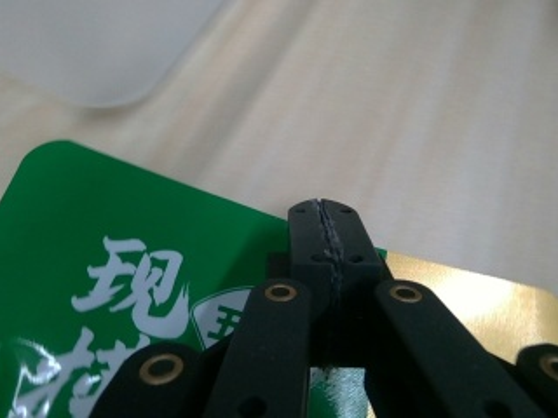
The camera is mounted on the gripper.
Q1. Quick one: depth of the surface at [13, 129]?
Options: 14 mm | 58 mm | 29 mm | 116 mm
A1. 116 mm

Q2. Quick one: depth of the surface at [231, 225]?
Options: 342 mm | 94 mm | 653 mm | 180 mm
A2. 94 mm

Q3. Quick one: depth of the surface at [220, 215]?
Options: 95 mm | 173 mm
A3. 95 mm

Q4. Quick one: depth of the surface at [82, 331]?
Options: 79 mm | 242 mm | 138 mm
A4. 79 mm

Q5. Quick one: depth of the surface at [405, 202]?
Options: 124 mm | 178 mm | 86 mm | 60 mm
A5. 124 mm

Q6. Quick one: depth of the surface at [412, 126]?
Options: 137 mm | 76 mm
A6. 137 mm

